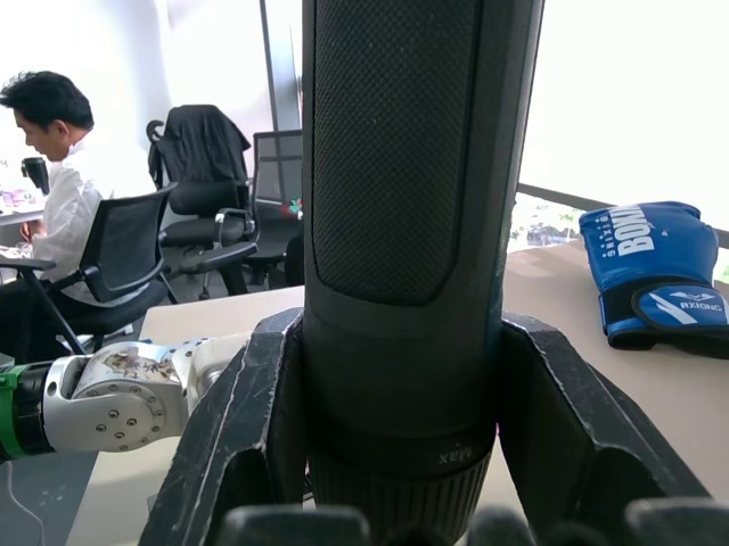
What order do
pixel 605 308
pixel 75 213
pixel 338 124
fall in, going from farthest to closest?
pixel 75 213 → pixel 605 308 → pixel 338 124

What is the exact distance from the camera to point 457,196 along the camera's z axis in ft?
0.200

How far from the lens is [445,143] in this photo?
0.193 feet

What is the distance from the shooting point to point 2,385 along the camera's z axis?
266 mm

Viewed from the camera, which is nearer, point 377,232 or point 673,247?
point 377,232

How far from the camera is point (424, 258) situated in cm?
6.3

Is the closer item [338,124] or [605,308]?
[338,124]

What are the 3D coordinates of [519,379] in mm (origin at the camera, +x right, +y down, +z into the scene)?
(26, 18, 75)

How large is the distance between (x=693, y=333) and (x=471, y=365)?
1.610 ft

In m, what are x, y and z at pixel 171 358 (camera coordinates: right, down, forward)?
(-0.130, 0.060, 0.296)

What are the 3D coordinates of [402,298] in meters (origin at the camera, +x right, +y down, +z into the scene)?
(0.005, 0.004, 0.065)

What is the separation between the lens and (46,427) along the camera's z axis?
263 millimetres

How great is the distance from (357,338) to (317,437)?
0.025m

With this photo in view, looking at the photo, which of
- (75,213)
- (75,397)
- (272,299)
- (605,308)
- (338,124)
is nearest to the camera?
(338,124)

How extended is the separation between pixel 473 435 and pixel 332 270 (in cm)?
3.8

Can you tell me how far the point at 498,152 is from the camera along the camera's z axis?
61mm

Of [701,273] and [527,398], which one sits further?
[701,273]

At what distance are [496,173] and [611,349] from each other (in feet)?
1.619

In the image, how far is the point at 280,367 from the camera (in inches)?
2.73

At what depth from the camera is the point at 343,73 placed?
0.195 feet

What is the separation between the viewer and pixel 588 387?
6.3cm

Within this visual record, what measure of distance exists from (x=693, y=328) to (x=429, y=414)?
0.492 m
